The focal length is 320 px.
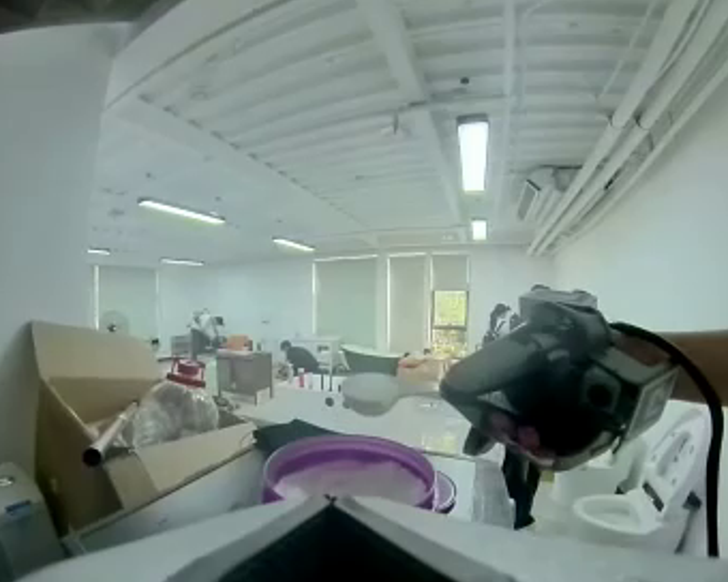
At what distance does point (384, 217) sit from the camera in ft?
15.200

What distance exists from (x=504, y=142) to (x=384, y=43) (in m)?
1.447

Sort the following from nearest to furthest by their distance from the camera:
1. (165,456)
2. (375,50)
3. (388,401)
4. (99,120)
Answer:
1. (388,401)
2. (165,456)
3. (99,120)
4. (375,50)

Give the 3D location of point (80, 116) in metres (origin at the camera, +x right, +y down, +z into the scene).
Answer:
(-1.107, -0.761, 0.963)

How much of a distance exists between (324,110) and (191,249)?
10.967ft

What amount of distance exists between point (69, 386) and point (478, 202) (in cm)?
394.3

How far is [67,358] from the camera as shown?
2.767 ft

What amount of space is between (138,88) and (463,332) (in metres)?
4.239

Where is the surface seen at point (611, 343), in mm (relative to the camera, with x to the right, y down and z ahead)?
(200, 36, 230)

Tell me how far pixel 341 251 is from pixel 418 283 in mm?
1195

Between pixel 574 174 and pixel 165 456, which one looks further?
pixel 574 174

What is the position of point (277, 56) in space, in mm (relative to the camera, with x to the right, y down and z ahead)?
(-455, -1363, 1643)

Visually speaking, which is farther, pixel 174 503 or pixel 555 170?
pixel 555 170

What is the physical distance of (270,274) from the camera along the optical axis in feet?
15.428

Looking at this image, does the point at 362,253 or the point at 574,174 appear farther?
the point at 362,253

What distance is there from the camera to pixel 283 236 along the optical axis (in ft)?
14.869

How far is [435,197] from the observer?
384.6 cm

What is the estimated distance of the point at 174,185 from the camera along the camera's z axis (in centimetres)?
315.1

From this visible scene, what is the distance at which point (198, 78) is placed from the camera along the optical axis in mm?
1703

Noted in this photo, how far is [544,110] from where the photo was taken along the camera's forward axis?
2061mm

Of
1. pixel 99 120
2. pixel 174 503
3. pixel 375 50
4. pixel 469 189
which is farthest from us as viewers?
pixel 469 189

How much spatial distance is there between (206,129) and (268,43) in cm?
104.9

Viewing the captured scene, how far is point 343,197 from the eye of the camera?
392.2cm
